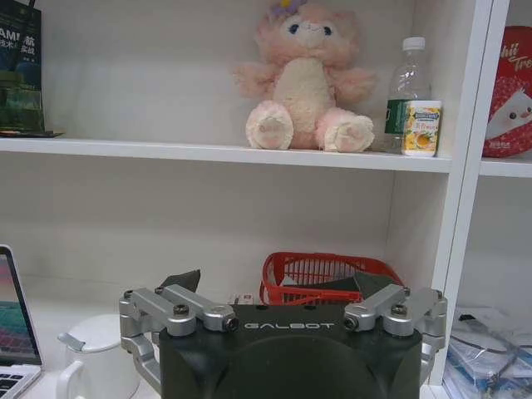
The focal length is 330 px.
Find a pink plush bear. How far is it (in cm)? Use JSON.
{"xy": [309, 46], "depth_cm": 53.6}
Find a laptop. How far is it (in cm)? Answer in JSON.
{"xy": [21, 363], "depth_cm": 48.4}
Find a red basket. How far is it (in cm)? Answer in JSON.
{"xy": [305, 269], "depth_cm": 71.7}
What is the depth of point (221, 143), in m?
0.692
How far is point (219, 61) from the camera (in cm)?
65.9
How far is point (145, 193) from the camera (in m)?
0.732
